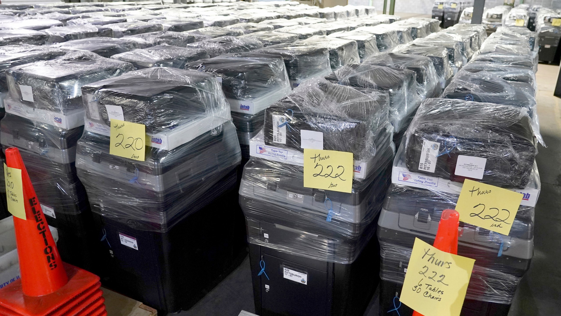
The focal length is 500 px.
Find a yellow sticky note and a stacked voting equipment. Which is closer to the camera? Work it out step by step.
Yellow sticky note: pixel (488, 206), depth ≈ 171.3 cm
Stacked voting equipment: pixel (164, 185), depth ≈ 210.9 cm
Comparison: 171.3 < 210.9
Closer to the camera: yellow sticky note
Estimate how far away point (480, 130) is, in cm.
179.3
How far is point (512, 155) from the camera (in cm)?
171.1
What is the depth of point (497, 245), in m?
1.797
